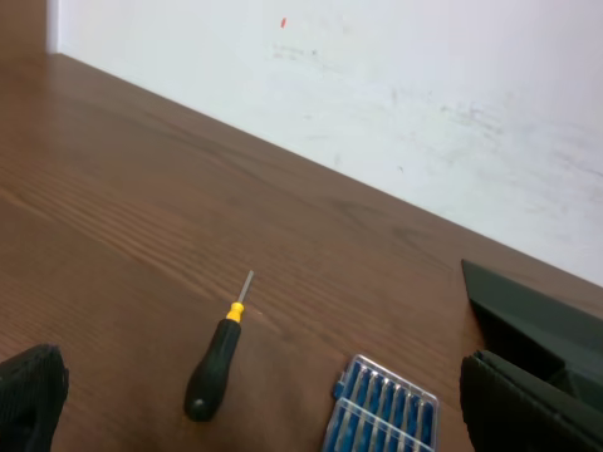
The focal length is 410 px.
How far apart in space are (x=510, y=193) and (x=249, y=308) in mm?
413

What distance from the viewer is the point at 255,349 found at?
1.008 ft

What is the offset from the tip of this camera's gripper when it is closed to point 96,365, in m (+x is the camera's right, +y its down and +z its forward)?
(-0.123, 0.057, 0.157)

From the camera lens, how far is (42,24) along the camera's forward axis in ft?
1.99

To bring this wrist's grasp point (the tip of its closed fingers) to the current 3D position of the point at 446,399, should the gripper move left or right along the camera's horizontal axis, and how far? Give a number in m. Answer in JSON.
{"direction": "right", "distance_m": 0.124}

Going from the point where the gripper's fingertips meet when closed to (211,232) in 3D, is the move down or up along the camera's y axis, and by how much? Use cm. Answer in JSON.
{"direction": "up", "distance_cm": 2.7}

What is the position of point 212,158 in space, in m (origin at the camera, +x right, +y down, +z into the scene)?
(-0.117, -0.088, 0.529)

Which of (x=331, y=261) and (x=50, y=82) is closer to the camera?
(x=331, y=261)

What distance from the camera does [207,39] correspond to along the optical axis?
573 mm

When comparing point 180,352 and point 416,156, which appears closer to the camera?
point 180,352

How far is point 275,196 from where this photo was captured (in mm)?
506

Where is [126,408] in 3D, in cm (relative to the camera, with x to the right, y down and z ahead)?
(-10.6, 11.1, 23.7)

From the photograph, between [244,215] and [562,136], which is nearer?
[244,215]

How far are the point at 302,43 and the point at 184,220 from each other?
0.30 meters

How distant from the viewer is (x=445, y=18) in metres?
0.49

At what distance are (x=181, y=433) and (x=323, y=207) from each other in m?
0.34

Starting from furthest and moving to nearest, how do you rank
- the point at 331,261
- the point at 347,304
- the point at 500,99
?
the point at 500,99
the point at 331,261
the point at 347,304

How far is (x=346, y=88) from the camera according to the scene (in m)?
0.56

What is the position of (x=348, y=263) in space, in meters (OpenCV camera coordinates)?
(0.049, 0.040, 0.441)

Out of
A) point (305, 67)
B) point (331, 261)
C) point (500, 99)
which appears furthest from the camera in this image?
point (305, 67)

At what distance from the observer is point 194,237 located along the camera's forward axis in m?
0.39

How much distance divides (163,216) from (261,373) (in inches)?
7.57

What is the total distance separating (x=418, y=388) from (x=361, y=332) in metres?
0.07

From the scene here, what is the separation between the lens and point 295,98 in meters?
0.58

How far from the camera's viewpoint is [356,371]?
314mm

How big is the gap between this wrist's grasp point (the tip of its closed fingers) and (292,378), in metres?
0.22

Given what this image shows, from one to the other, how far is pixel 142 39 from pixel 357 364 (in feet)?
1.83
